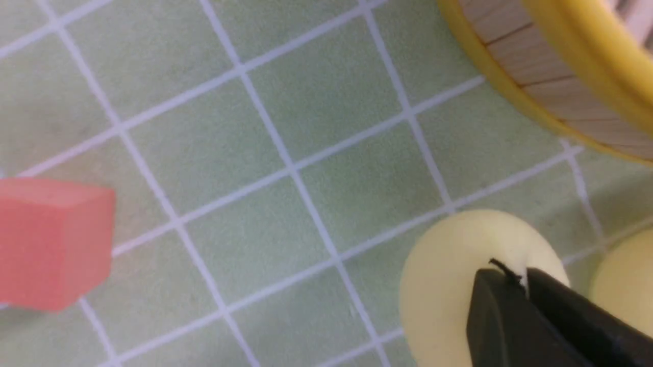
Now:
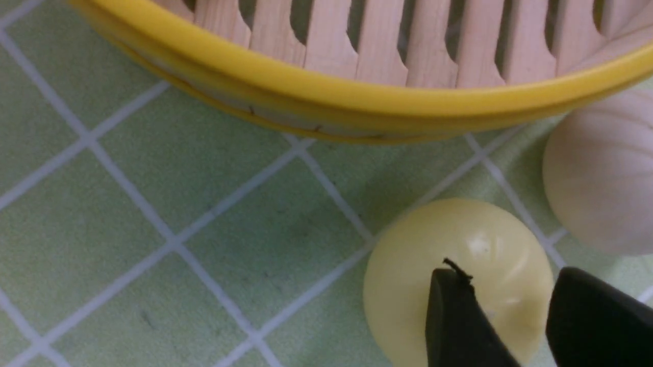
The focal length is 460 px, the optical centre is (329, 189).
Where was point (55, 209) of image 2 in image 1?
[358, 165]
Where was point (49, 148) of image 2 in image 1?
[364, 120]
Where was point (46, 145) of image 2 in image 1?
[363, 117]
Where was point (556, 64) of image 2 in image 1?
out of view
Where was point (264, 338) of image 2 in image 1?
hidden
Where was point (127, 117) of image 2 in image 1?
[423, 108]
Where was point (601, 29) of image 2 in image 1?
out of view
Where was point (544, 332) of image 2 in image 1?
on the gripper
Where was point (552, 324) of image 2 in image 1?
on the gripper
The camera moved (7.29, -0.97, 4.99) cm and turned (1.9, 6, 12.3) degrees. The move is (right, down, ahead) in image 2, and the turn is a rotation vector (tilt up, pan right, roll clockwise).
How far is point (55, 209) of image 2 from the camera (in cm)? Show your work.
In image 1: (358, 165)
Lens distortion: small
With the camera's turn undone = (358, 165) rotated by (-1.9, -6, -12.3) degrees = (306, 180)
Disparity in x = 306 − 55 = 251 px
Pixels from centre = 306 − 329 = -23 px
Depth = (focal length × move right − pixels from centre × move ahead) / disparity = (460 × 7.29 − (-23) × 4.99) / 251 = (3353.4 − (-114.77)) / 251 = 3468.17 / 251 = 13.8 cm
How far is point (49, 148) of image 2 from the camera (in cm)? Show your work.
In image 1: (364, 120)
Lens distortion: small
With the camera's turn undone = (364, 120) rotated by (-1.9, -6, -12.3) degrees = (302, 135)
Disparity in x = 302 − 49 = 253 px
Pixels from centre = 302 − 329 = -27 px
Depth = (focal length × move right − pixels from centre × move ahead) / disparity = (460 × 7.29 − (-27) × 4.99) / 253 = (3353.4 − (-134.73)) / 253 = 3488.13 / 253 = 13.8 cm
